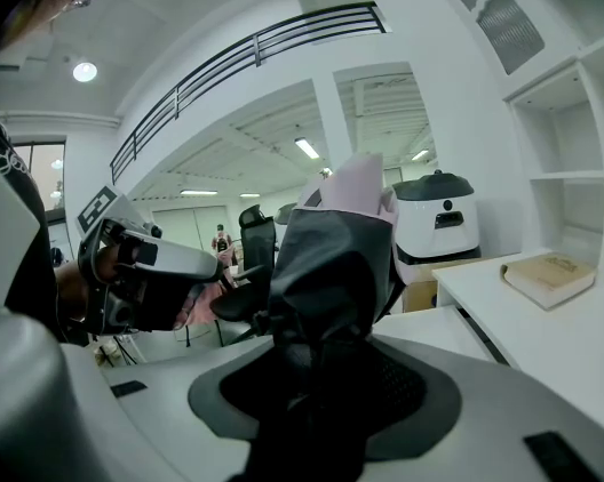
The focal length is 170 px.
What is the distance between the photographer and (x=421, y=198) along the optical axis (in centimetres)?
71.4

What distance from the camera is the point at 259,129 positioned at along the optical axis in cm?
252.2

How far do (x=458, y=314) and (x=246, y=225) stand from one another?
160.9 cm

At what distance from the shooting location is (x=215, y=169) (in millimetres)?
3537

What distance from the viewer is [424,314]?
428mm

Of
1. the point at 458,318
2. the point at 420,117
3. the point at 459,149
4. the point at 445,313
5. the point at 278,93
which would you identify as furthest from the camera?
the point at 420,117

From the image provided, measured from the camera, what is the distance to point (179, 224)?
4580 mm

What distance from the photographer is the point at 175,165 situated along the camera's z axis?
276.0cm

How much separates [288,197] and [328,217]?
537.5 cm

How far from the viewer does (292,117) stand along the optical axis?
92.59 inches

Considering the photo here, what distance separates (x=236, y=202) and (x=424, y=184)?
5714 mm

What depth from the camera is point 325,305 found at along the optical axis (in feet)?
0.270

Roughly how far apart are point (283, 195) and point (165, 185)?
319.3 centimetres

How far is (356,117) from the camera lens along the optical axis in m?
2.390

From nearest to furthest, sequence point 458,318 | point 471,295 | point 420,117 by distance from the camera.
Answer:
1. point 471,295
2. point 458,318
3. point 420,117

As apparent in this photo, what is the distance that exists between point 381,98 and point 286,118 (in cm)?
148.1

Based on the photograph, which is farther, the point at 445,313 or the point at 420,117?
the point at 420,117

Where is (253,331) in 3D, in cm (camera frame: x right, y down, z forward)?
(-44.7, 80.3, 141.8)

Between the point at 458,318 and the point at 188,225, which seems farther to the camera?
the point at 188,225

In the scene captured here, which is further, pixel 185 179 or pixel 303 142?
pixel 185 179

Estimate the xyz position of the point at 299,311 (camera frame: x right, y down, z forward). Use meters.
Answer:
(-0.002, 0.035, 0.082)

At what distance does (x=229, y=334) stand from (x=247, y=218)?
3.905 ft

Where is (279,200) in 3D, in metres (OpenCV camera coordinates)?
(-0.710, -1.276, 5.396)
